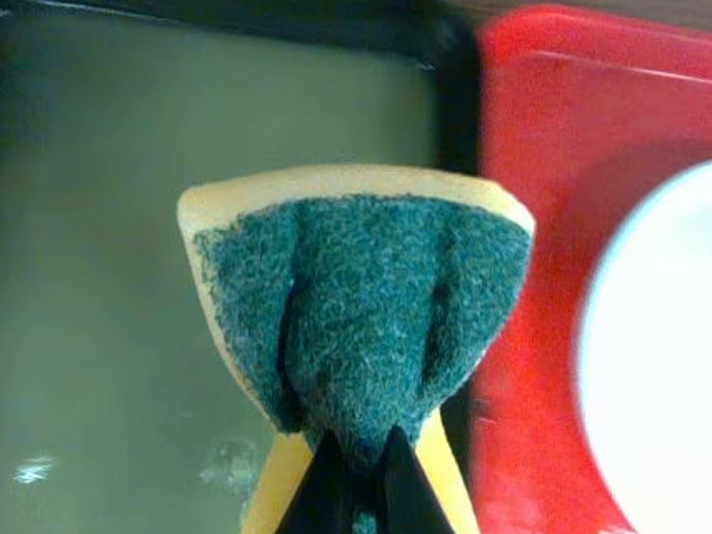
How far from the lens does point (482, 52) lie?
196mm

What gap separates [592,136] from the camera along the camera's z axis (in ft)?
0.81

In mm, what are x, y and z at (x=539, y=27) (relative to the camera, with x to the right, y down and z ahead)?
(81, -106, 235)

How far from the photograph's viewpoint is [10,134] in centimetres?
20.2

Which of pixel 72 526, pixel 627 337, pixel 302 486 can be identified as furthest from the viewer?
pixel 627 337

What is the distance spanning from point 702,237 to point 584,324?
0.09m

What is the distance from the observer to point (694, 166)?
9.97 inches

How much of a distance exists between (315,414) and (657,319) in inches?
8.31

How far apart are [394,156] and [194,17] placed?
0.10 meters

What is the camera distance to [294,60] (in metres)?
0.22

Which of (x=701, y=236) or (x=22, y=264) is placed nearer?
(x=22, y=264)

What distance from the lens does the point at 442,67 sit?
0.728ft

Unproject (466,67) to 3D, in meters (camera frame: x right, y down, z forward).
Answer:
(0.043, -0.077, 0.207)

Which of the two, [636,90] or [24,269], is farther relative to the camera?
[636,90]

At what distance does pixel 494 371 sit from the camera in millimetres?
228

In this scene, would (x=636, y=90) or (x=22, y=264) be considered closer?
(x=22, y=264)

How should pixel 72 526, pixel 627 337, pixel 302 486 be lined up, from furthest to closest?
1. pixel 627 337
2. pixel 72 526
3. pixel 302 486

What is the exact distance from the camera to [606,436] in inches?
8.98

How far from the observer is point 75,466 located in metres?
0.20

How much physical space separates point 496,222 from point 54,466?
187 millimetres

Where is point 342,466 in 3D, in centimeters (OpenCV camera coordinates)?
(-0.2, 2.8, 7.7)

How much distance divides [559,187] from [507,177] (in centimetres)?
2.5

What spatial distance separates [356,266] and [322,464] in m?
0.03
